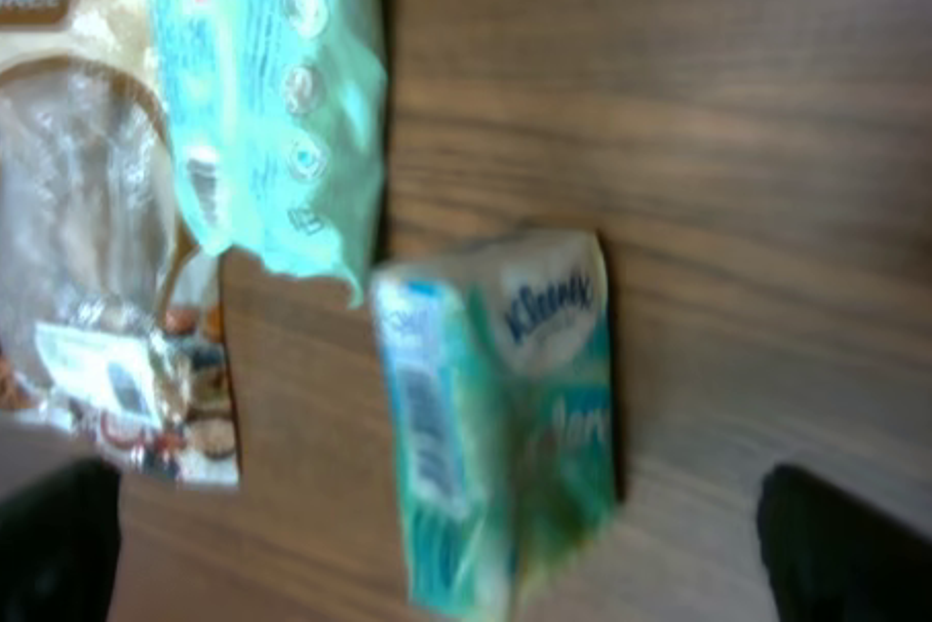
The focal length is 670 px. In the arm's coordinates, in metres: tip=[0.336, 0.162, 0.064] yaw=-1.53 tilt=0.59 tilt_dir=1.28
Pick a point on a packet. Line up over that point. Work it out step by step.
Packet: at (491, 313)
Going straight down, the gripper lands at: (609, 353)
Offset right in the picture: about -0.012 m
Offset up in the picture: about 0.017 m
Picture right, in the arm's axes = (cos(yaw), sin(yaw)) = (cos(-1.53), sin(-1.53)) = (0.041, -0.999)
Picture up, in the arm's axes = (-sin(yaw), cos(yaw)) = (0.999, 0.041)
Move = offset right * picture right + offset up * picture up = -0.012 * (0.041, -0.999) + 0.017 * (0.999, 0.041) = (0.016, 0.013) m
Target = tip + move = (0.336, 0.162) + (0.016, 0.013) = (0.352, 0.175) m
Distance to move = sqrt(0.016^2 + 0.013^2) = 0.021 m
Lined up to begin with (within 0.02 m)? 0.021 >= 0.02, so no
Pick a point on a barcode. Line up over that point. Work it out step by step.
Barcode: at (423, 399)
Going straight down, the gripper lands at: (609, 353)
Offset right in the picture: about -0.023 m
Offset up in the picture: about -0.001 m
Picture right, in the arm's axes = (cos(yaw), sin(yaw)) = (cos(-1.53), sin(-1.53)) = (0.041, -0.999)
Picture up, in the arm's axes = (-sin(yaw), cos(yaw)) = (0.999, 0.041)
Move = offset right * picture right + offset up * picture up = -0.023 * (0.041, -0.999) + (-0.001) * (0.999, 0.041) = (-0.002, 0.023) m
Target = tip + move = (0.336, 0.162) + (-0.002, 0.023) = (0.334, 0.185) m
Distance to move = sqrt((-0.002)^2 + 0.023^2) = 0.023 m
Lined up to begin with (within 0.02 m)? 0.023 >= 0.02, so no
